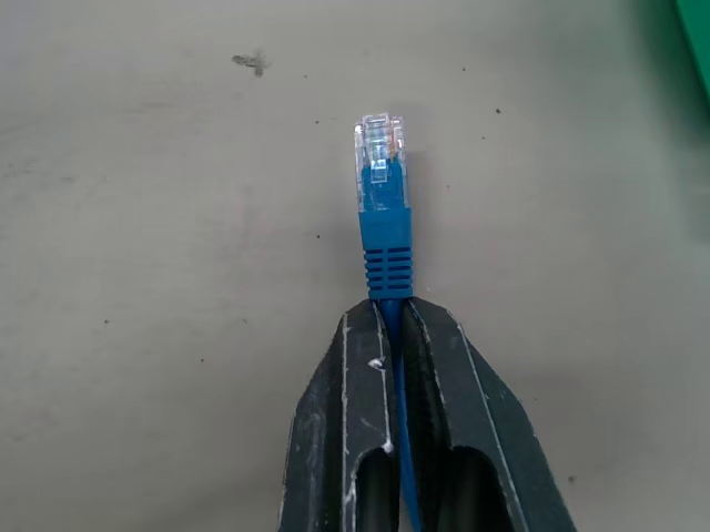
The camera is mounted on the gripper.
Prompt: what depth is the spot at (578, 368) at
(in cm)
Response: 10.2 cm

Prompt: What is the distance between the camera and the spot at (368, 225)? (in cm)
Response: 9.4 cm

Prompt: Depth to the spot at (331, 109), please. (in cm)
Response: 11.4 cm

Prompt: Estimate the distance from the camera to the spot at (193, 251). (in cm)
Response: 10.5 cm

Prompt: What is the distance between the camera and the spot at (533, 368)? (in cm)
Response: 10.2 cm

